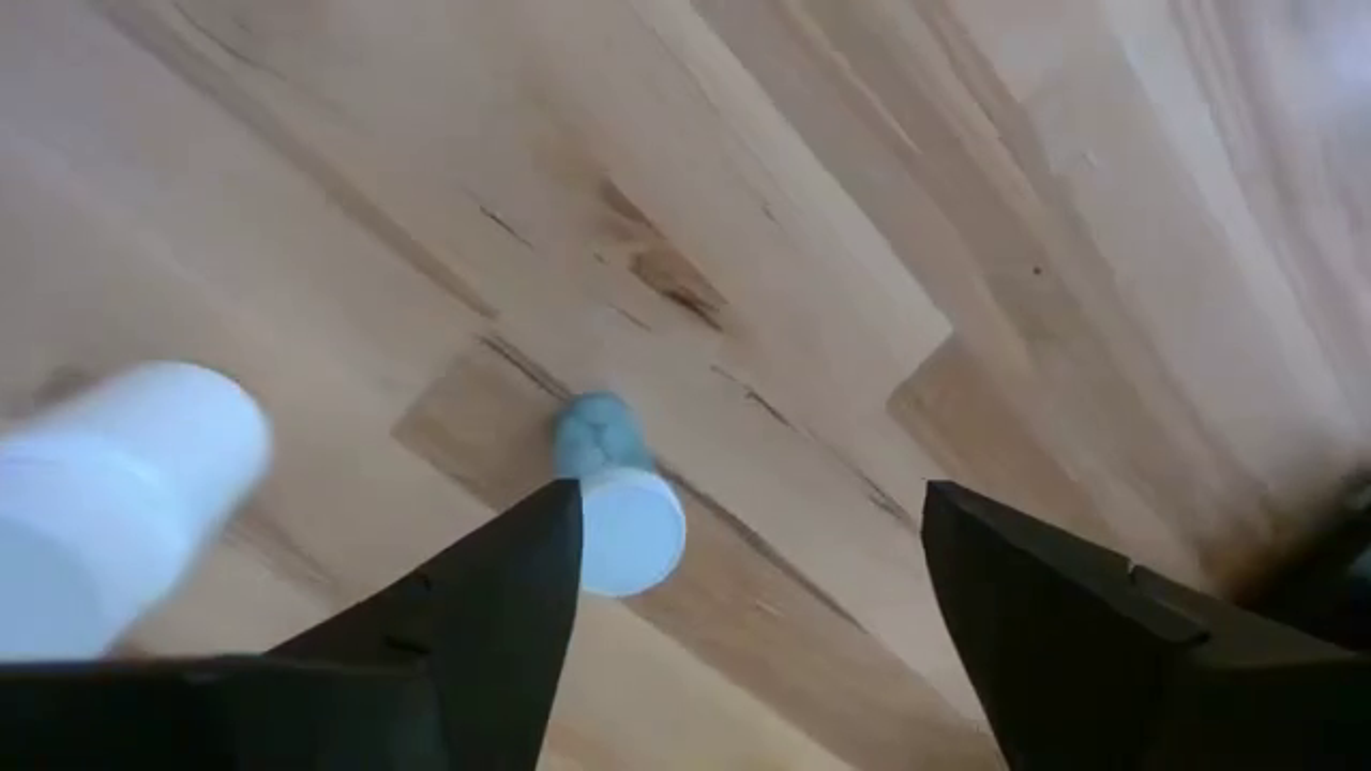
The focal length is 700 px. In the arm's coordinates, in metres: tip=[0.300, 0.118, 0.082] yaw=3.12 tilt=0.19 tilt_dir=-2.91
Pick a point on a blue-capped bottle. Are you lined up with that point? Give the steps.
Blue-capped bottle: at (618, 497)
Spot straight below the gripper: (672, 356)
Gap right in the image ≈ -0.021 m
Gap up in the image ≈ -0.011 m
Image right, in the arm's axes = (cos(yaw), sin(yaw)) = (cos(3.12), sin(3.12)) = (-1.000, 0.022)
Image up, in the arm's axes = (-sin(yaw), cos(yaw)) = (-0.022, -1.000)
Move = gap right × image right + gap up × image up = -0.021 × (-1.000, 0.022) + (-0.011) × (-0.022, -1.000) = (0.021, 0.011) m
Target = tip + move = (0.300, 0.118) + (0.021, 0.011) = (0.321, 0.129) m
Distance to move = √(0.021² + 0.011²) = 0.024 m
Lined up (within 0.02 m)? 0.024 ≥ 0.02, so no
